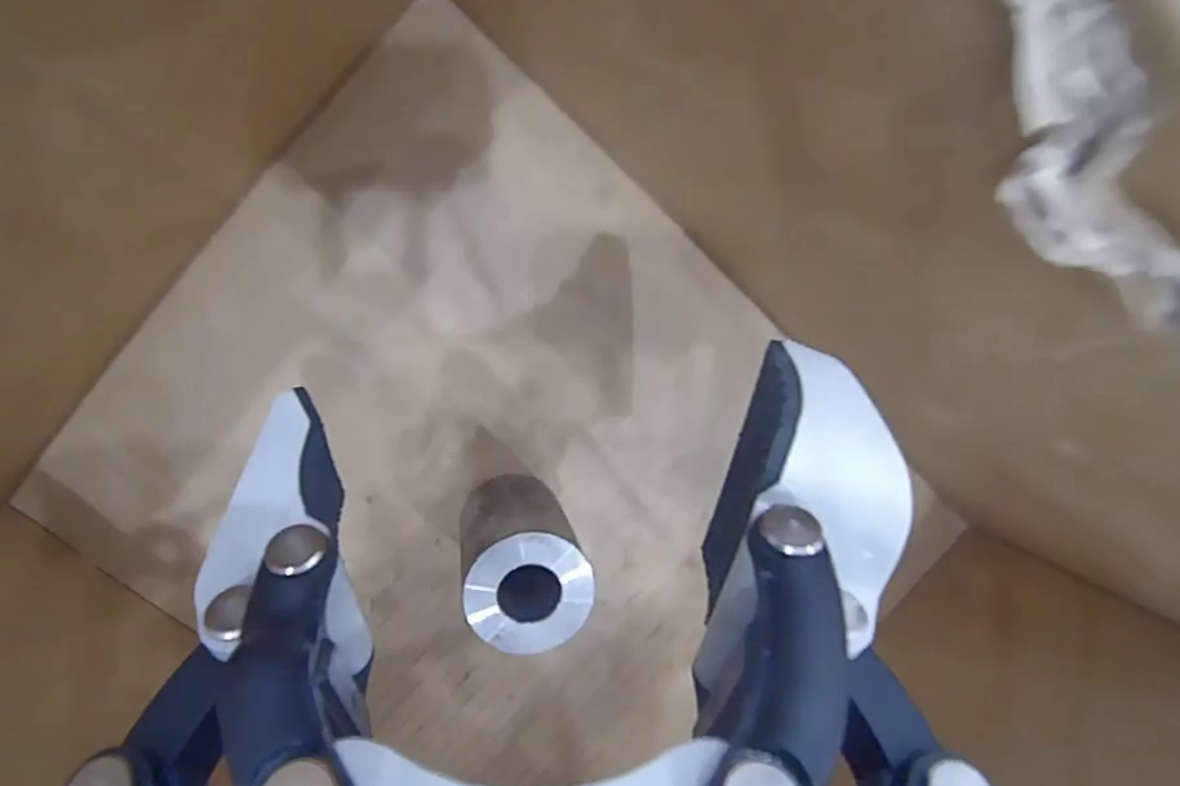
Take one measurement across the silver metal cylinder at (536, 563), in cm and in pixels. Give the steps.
Physical span ≈ 3.5 cm
Edges: (461, 566), (587, 561)
Span in the image = √((587 - 461)² + (566 - 561)²) = 126 px
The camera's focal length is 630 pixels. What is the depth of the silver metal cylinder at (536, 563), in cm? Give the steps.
Distance from the camera = focal length · physical span / span in the image = 630 · 3.5 / 126 = 17.5 cm
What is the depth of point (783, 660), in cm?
7.0
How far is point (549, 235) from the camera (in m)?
0.210
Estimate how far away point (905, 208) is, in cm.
11.8
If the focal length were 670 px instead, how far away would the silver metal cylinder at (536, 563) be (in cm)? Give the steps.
Distance from the camera = focal length · physical span / span in the image = 670 · 3.5 / 126 = 18.6 cm
